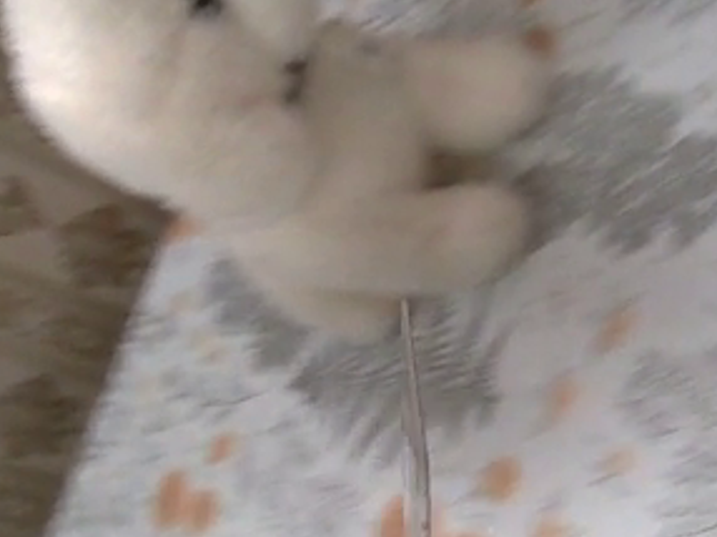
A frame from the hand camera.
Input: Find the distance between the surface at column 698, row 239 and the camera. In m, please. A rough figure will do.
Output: 0.37
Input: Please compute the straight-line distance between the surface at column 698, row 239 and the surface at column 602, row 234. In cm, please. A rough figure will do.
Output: 5
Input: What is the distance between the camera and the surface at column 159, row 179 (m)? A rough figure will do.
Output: 0.38
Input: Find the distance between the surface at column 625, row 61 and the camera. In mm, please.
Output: 435
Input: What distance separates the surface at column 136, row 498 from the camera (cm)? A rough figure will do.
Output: 63
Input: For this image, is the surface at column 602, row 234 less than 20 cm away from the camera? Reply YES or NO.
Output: NO
